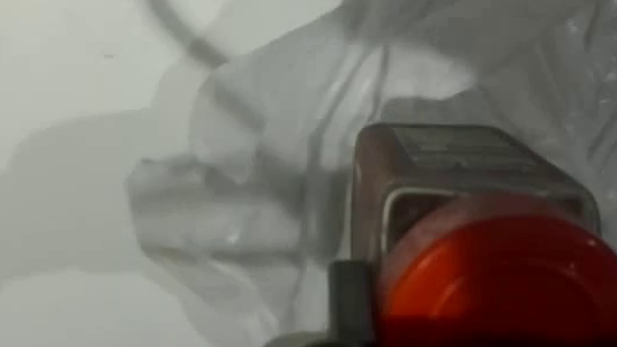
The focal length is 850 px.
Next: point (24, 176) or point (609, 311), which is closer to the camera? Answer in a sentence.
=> That's point (609, 311).
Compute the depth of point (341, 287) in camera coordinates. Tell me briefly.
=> Roughly 15.0cm.
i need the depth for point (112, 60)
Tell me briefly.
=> Roughly 33.8cm.
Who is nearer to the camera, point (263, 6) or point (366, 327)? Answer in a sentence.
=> I'd say point (366, 327).
